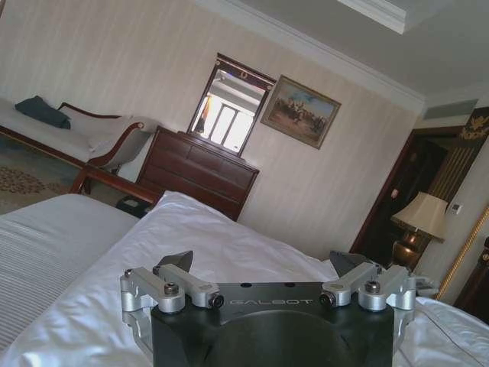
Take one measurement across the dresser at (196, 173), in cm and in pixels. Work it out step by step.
Actual size ~ 113.3 cm
Opposite edges: (148, 153), (248, 194)
Size in the image = sqrt((248 - 148)**2 + (194 - 153)**2) = 108 px
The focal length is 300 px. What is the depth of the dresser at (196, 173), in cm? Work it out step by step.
Depth = focal length * actual size / size in the image = 300 * 113.3 / 108 = 314.7 cm
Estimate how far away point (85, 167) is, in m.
1.688
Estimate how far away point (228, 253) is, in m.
1.219
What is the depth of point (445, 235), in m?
2.518
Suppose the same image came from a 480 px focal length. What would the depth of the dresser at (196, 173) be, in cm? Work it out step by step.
Depth = focal length * actual size / size in the image = 480 * 113.3 / 108 = 503.6 cm
